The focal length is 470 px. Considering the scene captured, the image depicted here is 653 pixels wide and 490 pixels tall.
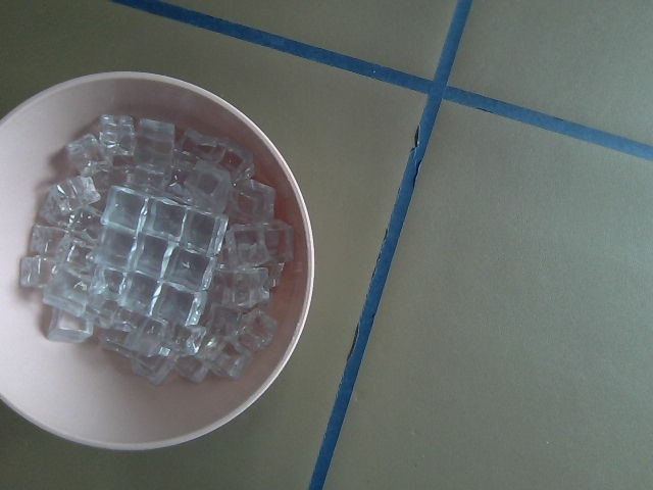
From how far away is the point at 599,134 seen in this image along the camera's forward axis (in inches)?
13.20

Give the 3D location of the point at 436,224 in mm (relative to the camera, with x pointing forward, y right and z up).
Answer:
(339, 78, 14)

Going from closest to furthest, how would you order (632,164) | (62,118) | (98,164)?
1. (62,118)
2. (98,164)
3. (632,164)

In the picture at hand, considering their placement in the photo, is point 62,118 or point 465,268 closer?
point 62,118

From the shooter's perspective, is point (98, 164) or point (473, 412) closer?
point (98, 164)

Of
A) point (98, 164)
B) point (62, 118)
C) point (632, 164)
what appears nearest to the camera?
point (62, 118)

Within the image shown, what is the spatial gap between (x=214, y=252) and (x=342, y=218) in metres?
0.098

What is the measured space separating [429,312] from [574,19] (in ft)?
0.765

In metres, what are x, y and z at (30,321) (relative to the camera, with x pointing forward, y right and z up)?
(0.297, -0.188, -0.049)

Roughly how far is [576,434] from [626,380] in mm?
53

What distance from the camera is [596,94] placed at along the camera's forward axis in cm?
33.5

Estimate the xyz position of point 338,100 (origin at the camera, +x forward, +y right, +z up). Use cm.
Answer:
(33.9, 0.8, 10.3)

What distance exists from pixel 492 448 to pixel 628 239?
0.180 m

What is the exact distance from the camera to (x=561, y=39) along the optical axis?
335mm

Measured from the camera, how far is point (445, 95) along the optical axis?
33.7 cm

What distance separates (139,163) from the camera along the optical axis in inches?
11.58

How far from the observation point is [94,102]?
0.885ft

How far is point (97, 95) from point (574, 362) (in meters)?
0.359

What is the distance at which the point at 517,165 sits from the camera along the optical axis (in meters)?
0.337

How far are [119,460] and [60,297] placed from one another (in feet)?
0.450

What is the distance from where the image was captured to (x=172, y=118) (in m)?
0.293

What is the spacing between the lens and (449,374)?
342 millimetres
